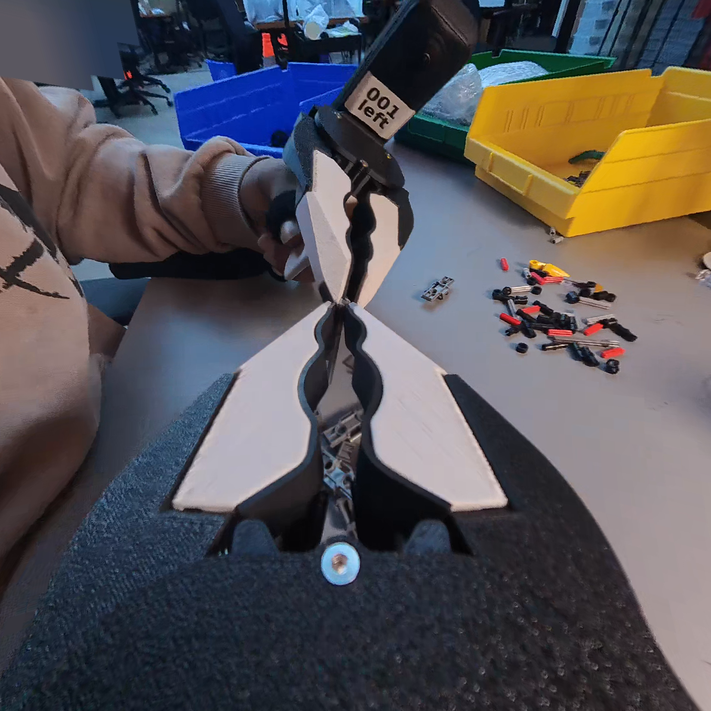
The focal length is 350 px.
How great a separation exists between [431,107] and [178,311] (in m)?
0.47

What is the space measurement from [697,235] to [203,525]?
50.8cm

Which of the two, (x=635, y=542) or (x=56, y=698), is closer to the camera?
(x=56, y=698)

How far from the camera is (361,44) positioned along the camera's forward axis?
2.08 metres

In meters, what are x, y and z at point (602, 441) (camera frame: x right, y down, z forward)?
(0.143, 0.049, 0.210)

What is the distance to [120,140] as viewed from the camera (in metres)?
0.30

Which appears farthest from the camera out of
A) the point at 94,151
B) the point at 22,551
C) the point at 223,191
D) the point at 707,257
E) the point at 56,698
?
the point at 707,257

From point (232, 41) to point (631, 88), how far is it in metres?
3.00

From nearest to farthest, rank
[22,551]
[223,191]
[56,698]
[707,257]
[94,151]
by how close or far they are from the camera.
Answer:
[56,698] → [22,551] → [223,191] → [94,151] → [707,257]

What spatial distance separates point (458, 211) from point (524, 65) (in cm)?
38.6

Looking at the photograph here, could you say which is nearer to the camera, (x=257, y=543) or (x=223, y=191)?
(x=257, y=543)

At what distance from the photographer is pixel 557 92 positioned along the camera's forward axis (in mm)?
439

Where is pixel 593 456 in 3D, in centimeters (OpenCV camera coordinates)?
(13.4, 5.6, 20.4)

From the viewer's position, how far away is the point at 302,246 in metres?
0.20

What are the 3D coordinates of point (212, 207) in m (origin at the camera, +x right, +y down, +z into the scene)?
(-0.120, -0.124, 0.278)

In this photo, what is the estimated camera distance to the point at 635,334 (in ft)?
0.88

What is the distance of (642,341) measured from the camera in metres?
0.26

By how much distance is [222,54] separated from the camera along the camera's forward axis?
120.91 inches

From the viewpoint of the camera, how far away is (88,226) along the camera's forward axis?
30.2cm

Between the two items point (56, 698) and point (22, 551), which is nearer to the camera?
point (56, 698)

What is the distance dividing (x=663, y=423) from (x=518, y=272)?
165 mm

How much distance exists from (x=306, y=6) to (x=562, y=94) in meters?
2.63

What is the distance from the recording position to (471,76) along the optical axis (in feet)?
1.46
